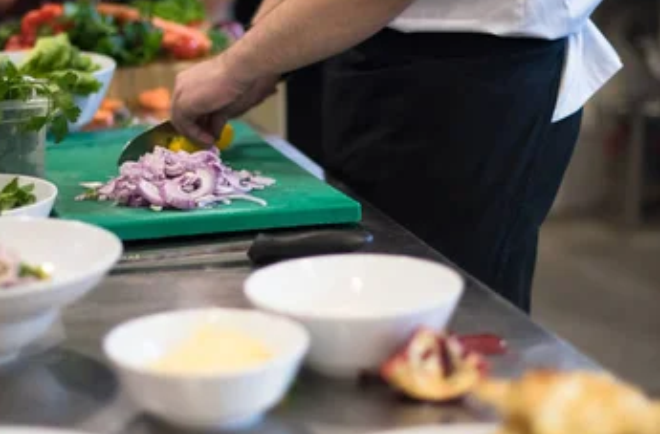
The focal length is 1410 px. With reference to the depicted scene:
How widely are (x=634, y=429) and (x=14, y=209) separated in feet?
2.82

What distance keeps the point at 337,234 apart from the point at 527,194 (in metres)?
0.55

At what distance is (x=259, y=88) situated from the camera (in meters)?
1.97

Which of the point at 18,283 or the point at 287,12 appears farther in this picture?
the point at 287,12

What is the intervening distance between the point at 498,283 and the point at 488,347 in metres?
0.76

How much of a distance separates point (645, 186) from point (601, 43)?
3334mm

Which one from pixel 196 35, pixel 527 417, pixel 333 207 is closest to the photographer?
pixel 527 417

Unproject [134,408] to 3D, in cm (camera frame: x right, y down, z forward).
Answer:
(-16, 16, 118)

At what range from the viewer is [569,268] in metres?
4.80

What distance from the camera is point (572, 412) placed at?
36.1 inches

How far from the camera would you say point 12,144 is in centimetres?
174

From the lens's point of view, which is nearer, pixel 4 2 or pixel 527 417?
pixel 527 417

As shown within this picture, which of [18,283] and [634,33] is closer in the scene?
[18,283]

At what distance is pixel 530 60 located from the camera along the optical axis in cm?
196

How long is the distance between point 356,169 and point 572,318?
236cm

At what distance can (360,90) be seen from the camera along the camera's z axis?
6.78ft

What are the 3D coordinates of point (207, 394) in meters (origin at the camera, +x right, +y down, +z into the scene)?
(-0.09, 0.13, 1.06)

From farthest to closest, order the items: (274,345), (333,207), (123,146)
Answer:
(123,146) > (333,207) > (274,345)

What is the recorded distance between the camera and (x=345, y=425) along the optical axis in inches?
44.9

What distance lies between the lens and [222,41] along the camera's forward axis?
2.98 m

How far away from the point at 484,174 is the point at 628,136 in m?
3.39

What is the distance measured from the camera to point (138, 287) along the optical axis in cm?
151

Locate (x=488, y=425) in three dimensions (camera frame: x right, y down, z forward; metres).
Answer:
(0.12, 0.16, 1.07)
